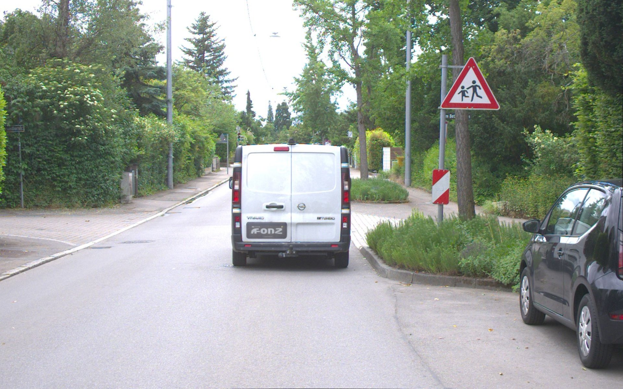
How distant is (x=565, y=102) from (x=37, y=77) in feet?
58.0

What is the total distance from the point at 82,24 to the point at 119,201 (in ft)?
19.6

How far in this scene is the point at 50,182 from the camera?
34.5m

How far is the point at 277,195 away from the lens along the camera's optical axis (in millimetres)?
16374

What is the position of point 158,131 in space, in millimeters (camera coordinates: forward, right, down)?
(44721, -6053, -2359)

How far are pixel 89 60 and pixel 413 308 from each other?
26.8 meters

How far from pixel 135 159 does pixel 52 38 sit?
17.6 feet

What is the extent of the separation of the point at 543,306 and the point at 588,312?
1881 mm

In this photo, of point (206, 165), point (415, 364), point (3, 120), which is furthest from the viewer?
point (206, 165)

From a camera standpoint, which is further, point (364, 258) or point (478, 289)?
point (364, 258)

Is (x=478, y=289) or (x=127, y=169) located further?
(x=127, y=169)

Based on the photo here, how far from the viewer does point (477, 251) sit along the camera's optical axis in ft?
48.2

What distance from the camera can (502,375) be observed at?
8418mm

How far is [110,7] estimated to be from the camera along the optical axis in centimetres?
3980

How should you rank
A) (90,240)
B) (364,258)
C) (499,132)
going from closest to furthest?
(364,258)
(90,240)
(499,132)

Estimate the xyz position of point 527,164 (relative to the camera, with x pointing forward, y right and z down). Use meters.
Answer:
(40.22, 7.89, -0.92)

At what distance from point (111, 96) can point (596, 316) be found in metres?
27.9

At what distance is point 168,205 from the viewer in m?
39.0

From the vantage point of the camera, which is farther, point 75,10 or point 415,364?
point 75,10

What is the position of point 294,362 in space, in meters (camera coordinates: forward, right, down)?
(8.95, -0.12, 1.37)

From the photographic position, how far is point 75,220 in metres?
30.9

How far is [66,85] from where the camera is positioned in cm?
3399

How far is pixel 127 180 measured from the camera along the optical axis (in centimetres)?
3814
